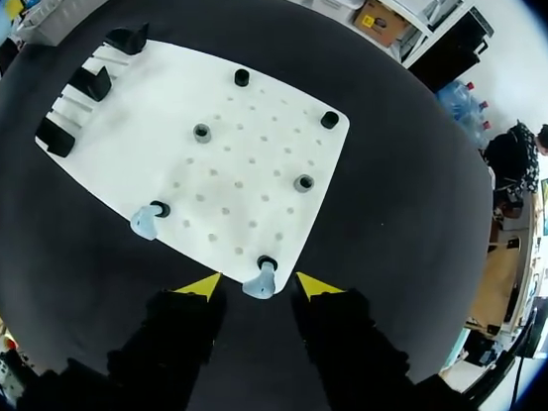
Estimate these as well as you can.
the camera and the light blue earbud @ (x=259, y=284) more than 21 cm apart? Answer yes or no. No
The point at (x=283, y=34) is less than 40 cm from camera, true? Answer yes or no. Yes
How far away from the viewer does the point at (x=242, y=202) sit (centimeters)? Around 14 cm
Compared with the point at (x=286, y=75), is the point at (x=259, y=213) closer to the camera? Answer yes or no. Yes
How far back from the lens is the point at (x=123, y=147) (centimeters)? Around 13 cm
